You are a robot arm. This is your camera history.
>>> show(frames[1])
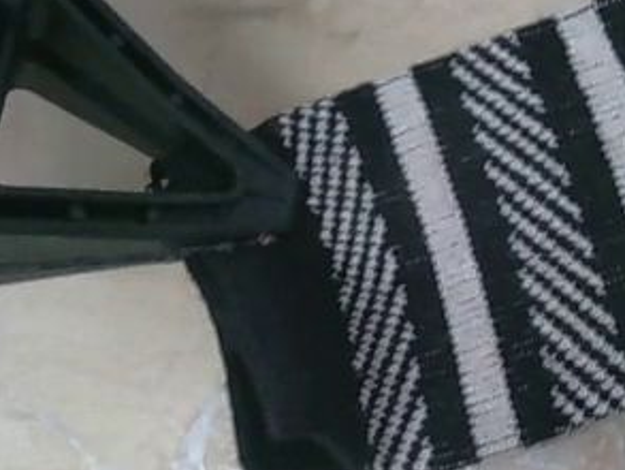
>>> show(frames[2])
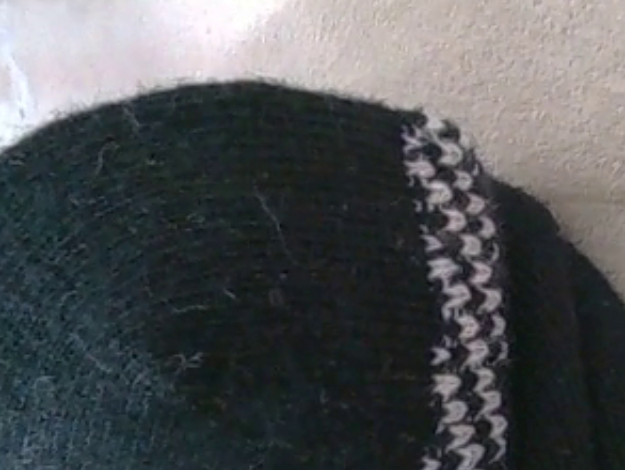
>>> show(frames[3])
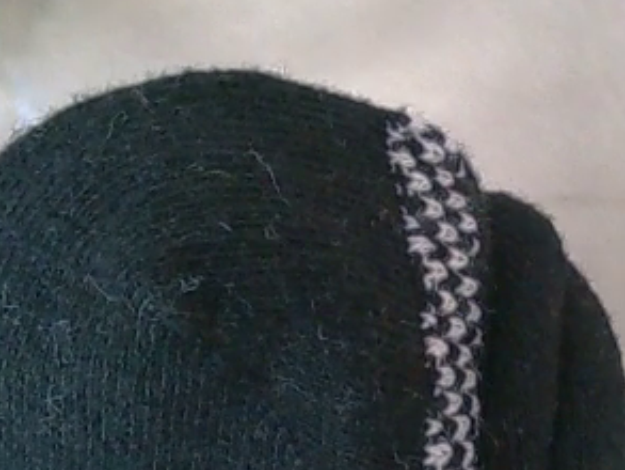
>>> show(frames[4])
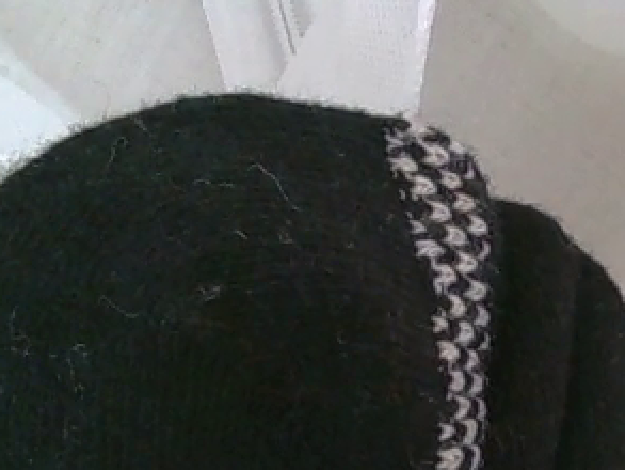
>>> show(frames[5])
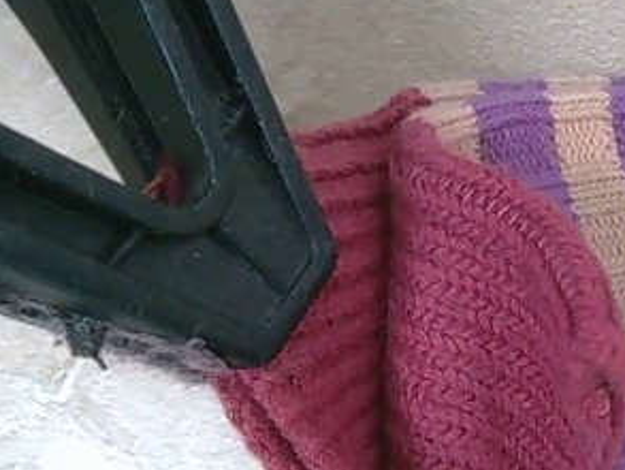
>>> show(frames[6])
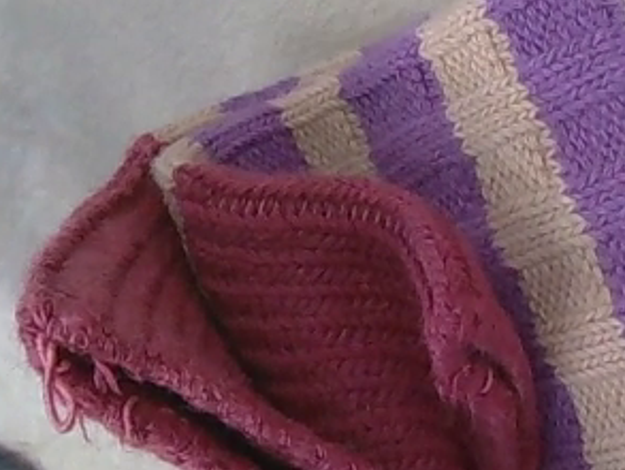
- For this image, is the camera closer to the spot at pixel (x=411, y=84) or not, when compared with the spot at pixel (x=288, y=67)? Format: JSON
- {"estimate": true}
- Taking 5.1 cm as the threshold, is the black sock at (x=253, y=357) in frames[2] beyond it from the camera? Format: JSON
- {"estimate": true}
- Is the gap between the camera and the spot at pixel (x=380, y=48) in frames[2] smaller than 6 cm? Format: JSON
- {"estimate": false}
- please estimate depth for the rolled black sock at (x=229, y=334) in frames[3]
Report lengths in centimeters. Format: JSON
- {"estimate_cm": 6.5}
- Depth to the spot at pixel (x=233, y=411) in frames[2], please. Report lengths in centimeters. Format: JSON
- {"estimate_cm": 6.8}
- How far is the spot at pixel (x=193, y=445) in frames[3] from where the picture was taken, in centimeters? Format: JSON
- {"estimate_cm": 6.6}
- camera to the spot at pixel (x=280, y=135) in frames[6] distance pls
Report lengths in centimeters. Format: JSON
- {"estimate_cm": 10.2}
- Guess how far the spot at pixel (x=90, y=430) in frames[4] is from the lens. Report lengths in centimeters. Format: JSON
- {"estimate_cm": 6.9}
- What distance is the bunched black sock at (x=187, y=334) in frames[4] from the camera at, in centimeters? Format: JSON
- {"estimate_cm": 6.8}
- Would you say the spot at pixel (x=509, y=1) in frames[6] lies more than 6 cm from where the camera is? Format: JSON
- {"estimate": true}
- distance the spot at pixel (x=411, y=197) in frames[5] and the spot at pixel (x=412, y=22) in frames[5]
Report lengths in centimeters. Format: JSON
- {"estimate_cm": 5.6}
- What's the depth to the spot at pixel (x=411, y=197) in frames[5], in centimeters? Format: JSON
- {"estimate_cm": 9.2}
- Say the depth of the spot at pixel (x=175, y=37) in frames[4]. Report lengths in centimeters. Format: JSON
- {"estimate_cm": 16.2}
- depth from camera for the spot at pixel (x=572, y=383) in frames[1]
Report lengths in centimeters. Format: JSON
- {"estimate_cm": 15.7}
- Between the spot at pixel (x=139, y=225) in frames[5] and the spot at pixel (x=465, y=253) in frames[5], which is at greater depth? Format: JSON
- {"estimate": "spot at pixel (x=465, y=253) in frames[5]"}
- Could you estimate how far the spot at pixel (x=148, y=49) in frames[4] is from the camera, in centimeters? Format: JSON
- {"estimate_cm": 16.2}
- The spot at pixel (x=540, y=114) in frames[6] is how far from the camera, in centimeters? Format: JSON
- {"estimate_cm": 8.3}
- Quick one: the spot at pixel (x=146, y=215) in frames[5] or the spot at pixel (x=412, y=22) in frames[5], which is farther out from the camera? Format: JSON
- {"estimate": "spot at pixel (x=412, y=22) in frames[5]"}
